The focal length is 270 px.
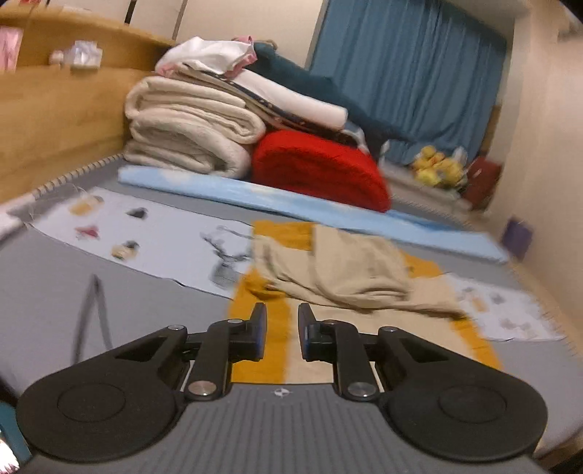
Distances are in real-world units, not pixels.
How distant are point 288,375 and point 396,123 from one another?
7.294 ft

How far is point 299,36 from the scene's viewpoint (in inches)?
47.96

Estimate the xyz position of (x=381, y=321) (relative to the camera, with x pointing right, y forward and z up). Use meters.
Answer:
(0.208, 0.534, -0.168)

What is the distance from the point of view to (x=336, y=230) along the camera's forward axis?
81.2cm

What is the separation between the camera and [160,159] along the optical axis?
103.2 centimetres

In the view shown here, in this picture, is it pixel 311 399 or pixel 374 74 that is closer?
pixel 311 399

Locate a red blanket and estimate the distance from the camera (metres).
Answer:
[317,171], 1.031 metres

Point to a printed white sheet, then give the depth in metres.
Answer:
(146, 237), 0.606 metres

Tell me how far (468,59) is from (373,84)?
1.01 meters

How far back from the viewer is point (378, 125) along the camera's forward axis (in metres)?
1.12

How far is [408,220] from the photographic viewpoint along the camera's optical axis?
1216mm

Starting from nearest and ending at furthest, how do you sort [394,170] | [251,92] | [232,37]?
[251,92] → [232,37] → [394,170]

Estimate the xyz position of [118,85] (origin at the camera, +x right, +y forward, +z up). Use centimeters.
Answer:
(-70.6, 85.3, 67.2)

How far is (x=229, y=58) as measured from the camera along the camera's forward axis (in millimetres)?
923

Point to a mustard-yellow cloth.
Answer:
(270,339)

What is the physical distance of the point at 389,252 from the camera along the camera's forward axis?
0.74 meters

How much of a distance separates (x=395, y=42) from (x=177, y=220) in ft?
7.26

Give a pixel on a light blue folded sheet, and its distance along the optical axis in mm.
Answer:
[292,204], 983 mm

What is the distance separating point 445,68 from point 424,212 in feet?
4.78

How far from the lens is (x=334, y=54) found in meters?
1.76

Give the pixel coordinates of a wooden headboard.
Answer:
[55,120]

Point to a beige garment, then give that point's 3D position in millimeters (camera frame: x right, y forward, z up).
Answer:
(343, 269), at (148, 662, -67)

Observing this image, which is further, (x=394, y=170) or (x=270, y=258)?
(x=394, y=170)
